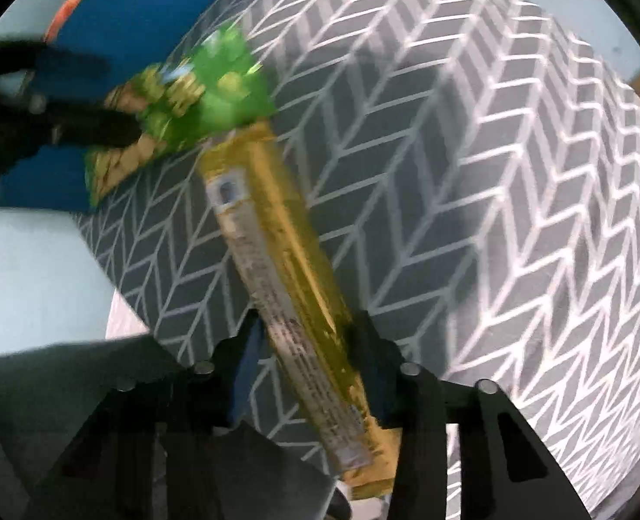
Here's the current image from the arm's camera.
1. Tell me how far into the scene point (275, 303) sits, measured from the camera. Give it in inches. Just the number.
4.1
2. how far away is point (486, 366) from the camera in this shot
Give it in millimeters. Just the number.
98
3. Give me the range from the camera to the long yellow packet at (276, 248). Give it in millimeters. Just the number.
104
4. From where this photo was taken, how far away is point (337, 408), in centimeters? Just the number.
9.9
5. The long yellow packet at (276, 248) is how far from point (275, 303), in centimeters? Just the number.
2.2
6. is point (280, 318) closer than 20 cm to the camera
yes
